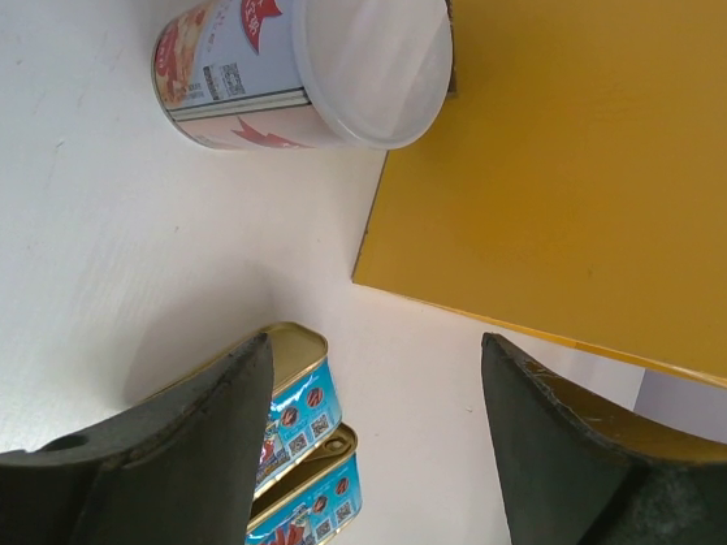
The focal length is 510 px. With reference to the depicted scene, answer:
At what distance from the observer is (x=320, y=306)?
12.52 inches

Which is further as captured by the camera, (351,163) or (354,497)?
(351,163)

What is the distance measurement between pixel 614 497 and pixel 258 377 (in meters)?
0.09

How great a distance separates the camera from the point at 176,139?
0.24 meters

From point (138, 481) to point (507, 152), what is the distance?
9.58 inches

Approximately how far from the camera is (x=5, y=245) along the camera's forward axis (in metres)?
0.21

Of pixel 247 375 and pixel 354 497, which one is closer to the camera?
pixel 247 375

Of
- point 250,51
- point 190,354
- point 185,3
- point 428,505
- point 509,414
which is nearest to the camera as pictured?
point 509,414

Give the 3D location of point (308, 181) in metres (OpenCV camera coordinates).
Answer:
(-0.032, -0.053, 0.298)

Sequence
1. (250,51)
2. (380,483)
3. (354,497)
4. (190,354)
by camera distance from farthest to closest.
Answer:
(380,483) > (354,497) > (190,354) > (250,51)

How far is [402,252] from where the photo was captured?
0.999 ft

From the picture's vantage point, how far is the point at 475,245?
0.27 metres

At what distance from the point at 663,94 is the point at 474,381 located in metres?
0.29

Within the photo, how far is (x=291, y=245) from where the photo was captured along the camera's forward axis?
0.974 ft

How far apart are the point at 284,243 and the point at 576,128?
16.6cm

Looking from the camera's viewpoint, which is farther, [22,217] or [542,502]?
[22,217]

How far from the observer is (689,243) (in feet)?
0.64

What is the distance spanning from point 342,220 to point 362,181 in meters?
0.03

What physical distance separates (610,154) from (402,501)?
0.31 meters

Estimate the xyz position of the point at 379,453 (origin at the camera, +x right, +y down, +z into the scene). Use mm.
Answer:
(12, 136, 376)

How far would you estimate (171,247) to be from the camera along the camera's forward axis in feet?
0.82

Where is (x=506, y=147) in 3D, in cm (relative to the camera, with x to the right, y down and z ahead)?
(7.6, -6.6, 26.8)

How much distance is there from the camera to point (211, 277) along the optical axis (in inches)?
10.51
